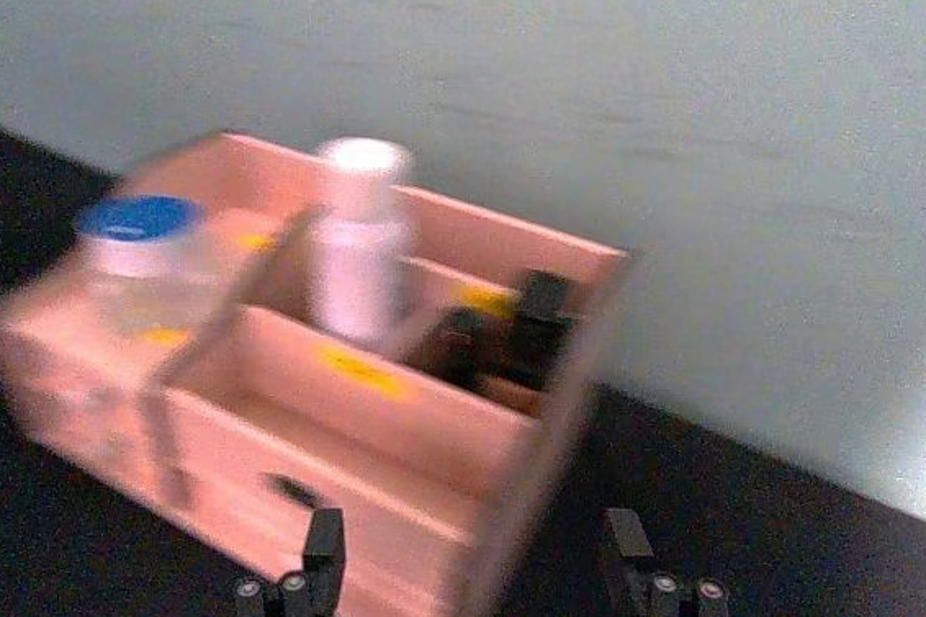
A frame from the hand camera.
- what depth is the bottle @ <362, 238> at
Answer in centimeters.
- 28.9cm.
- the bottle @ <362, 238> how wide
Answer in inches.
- 1.8in.
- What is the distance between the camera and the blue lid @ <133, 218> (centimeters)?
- 31.5cm.
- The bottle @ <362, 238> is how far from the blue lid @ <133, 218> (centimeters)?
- 12.0cm.
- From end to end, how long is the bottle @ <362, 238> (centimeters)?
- 9.9cm.
